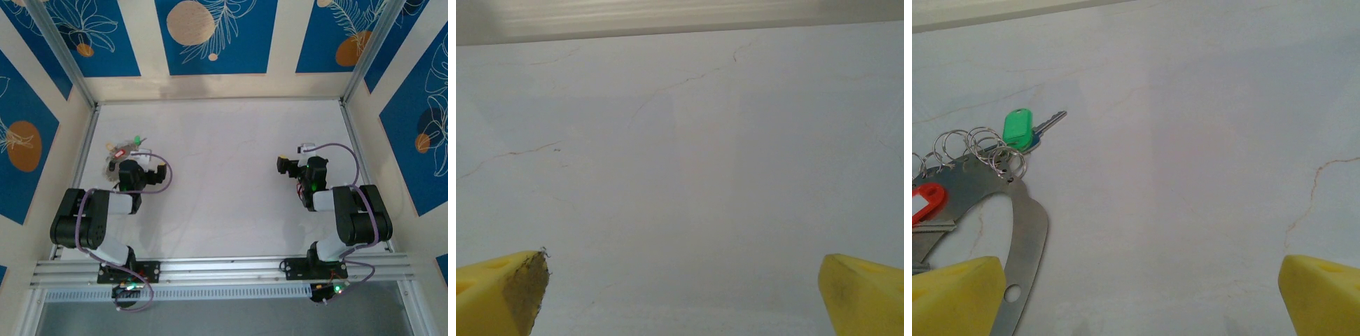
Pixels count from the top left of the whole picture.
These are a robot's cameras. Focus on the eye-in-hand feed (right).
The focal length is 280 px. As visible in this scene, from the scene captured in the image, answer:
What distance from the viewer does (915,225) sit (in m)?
0.169

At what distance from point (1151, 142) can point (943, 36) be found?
314 mm

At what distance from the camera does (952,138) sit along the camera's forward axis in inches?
8.74

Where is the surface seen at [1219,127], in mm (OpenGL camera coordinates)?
(62, 30, -206)

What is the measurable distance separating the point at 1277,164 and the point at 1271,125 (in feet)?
0.118

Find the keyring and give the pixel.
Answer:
(1030, 231)

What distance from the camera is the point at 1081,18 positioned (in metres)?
0.332

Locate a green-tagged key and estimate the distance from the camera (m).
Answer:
(1019, 127), 0.213 m

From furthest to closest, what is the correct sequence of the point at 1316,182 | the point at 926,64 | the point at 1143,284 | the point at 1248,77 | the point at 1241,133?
the point at 926,64, the point at 1248,77, the point at 1241,133, the point at 1316,182, the point at 1143,284

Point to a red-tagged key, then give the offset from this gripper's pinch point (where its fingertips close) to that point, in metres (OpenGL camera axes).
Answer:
(926, 202), offset (-0.137, 0.013, -0.082)

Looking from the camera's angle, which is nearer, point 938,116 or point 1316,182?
point 1316,182

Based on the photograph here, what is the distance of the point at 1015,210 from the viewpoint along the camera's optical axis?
6.89 inches

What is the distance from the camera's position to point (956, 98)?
25.5cm

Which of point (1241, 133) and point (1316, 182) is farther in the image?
point (1241, 133)

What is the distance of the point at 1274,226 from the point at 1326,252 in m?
0.027

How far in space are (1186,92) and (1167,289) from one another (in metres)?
0.158

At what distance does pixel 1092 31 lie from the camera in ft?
1.022

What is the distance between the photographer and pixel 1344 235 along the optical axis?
0.150 metres

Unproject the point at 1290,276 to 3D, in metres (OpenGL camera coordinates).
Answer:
(0.049, -0.035, -0.087)

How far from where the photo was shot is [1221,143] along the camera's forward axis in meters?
0.196
